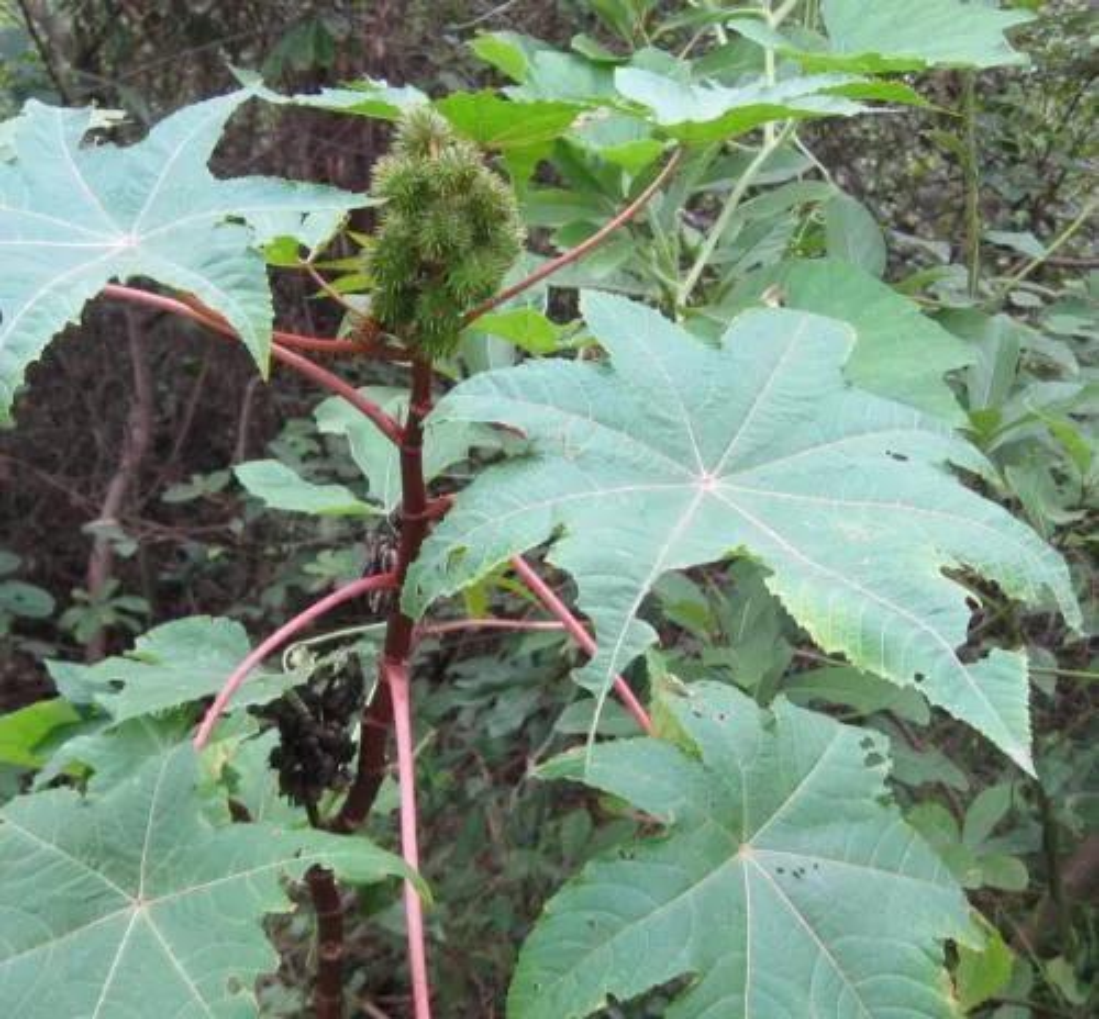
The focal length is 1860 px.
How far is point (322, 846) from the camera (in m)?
0.832
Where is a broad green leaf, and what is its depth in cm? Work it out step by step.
Position in the image: (755, 499)
Endpoints: (445, 407), (1078, 611)
Span in the image = √((1078 − 445)² + (611 − 407)²) = 665 px
Real span ≈ 30.6 cm
Distance from the camera = focal length × real span ÷ span in the image = 1860 × 30.6 ÷ 665 = 85.6 cm
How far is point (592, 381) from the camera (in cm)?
89.2
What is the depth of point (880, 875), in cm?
84.1
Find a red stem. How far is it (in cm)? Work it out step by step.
Position in the image: (275, 354)
Endpoints: (108, 284), (398, 424)
Span in the image = √((398 − 108)² + (424 − 284)²) = 322 px
Real span ≈ 15.7 cm
Distance from the camera = focal length × real span ÷ span in the image = 1860 × 15.7 ÷ 322 = 90.7 cm
